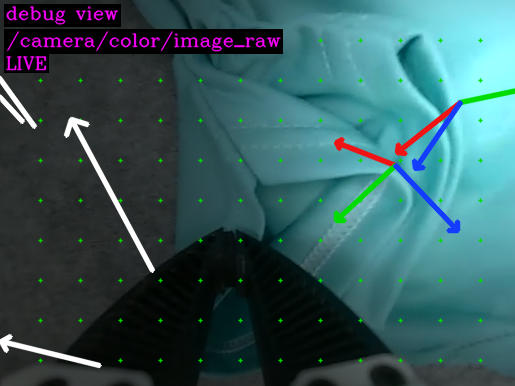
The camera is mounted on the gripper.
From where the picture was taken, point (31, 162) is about 0.160 m away.
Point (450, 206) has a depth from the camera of 0.146 m.
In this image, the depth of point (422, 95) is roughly 0.125 m.
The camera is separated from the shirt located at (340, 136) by 0.132 m.
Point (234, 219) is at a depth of 0.141 m.
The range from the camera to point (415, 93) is 0.123 m.
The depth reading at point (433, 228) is 0.142 m.
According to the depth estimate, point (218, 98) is 0.131 m from the camera.
